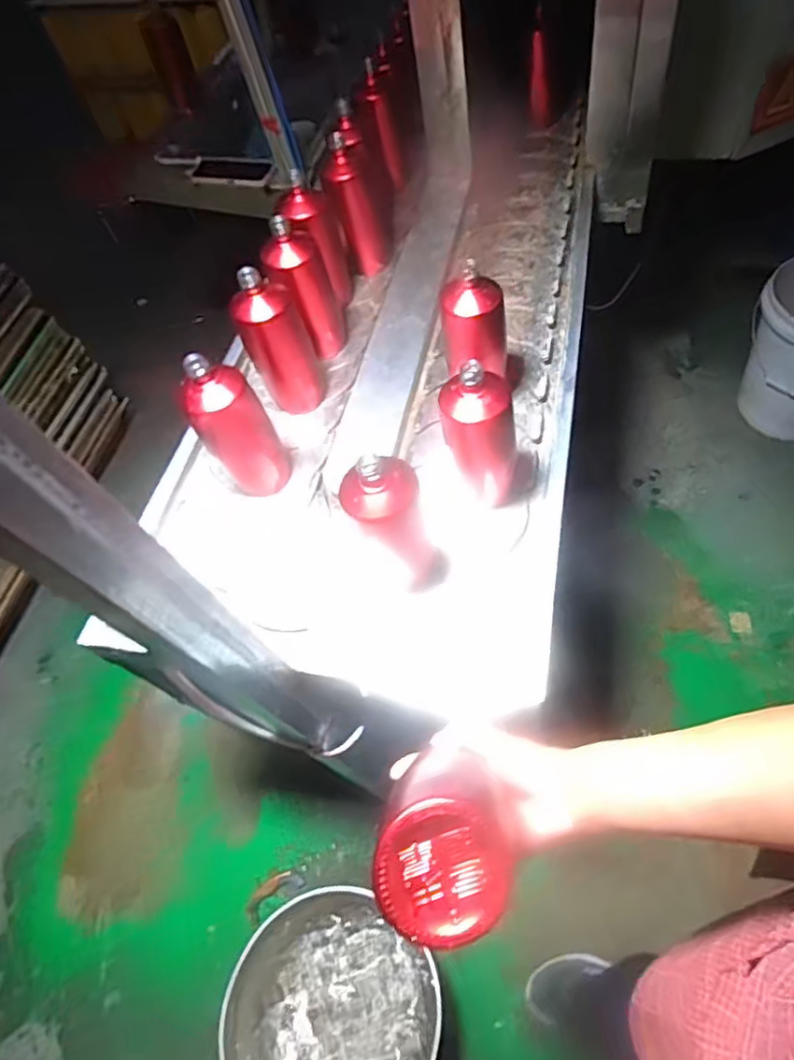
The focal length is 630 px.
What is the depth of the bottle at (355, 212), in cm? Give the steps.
Endpoints: (330, 137), (381, 270)
True size ≈ 23.3 cm
Size in pixels = sqrt((381 - 330)^2 + (270 - 137)^2) = 142 px
Distance from the camera = focal length * true size / size in pixels = 630 * 23.3 / 142 = 103.4 cm
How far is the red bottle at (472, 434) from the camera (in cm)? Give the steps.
Endpoints: (471, 361), (486, 505)
True size ≈ 17.1 cm
Size in pixels = sqrt((486 - 471)^2 + (505 - 361)^2) = 145 px
Distance from the camera = focal length * true size / size in pixels = 630 * 17.1 / 145 = 74.3 cm
